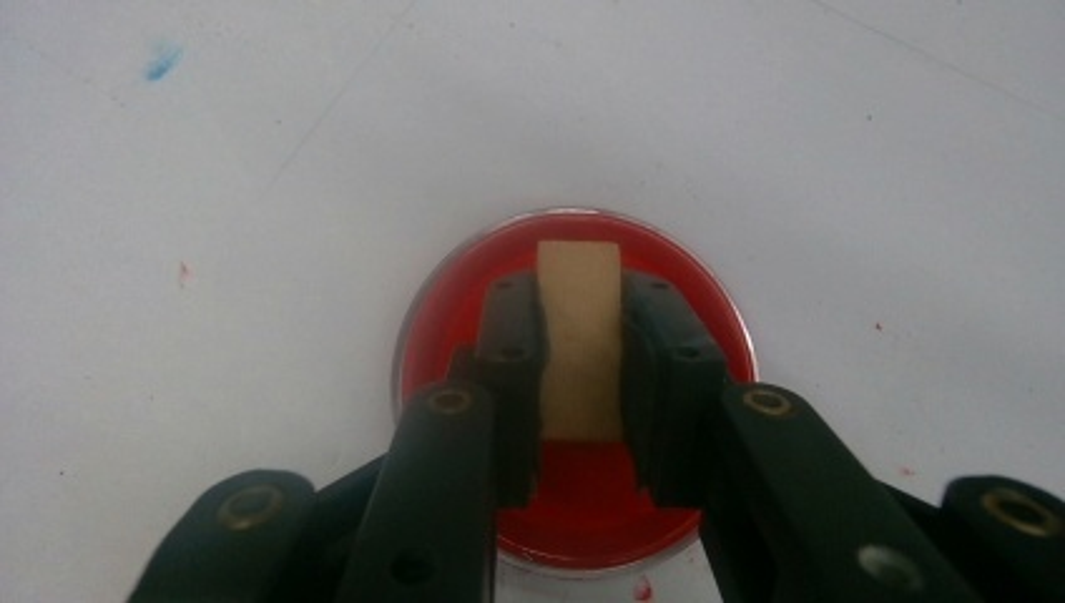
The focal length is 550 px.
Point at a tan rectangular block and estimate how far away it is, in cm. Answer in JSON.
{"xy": [578, 340], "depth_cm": 9.4}
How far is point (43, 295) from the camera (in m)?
0.128
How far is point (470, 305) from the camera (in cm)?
12.0
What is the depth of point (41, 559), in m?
0.115
